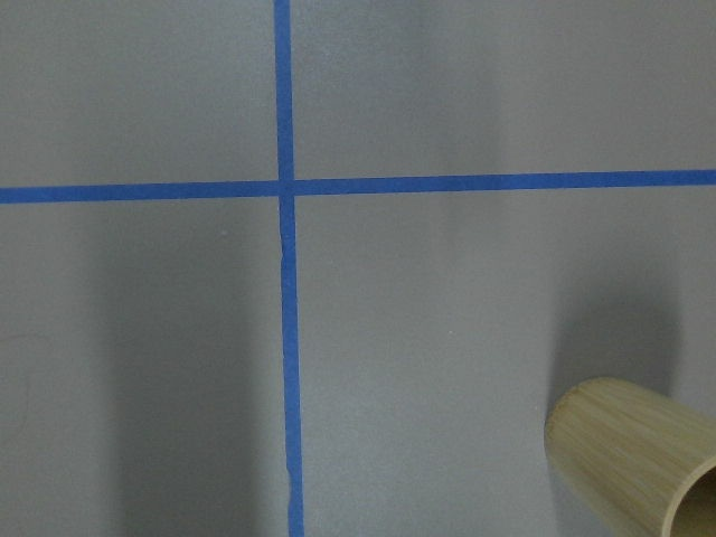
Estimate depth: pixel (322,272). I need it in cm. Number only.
33.3
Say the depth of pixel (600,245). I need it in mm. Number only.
338
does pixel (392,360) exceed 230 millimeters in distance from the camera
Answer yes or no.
yes
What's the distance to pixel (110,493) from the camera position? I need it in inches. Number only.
13.1
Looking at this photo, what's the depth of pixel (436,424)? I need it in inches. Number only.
13.3
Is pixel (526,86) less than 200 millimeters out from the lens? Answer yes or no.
no
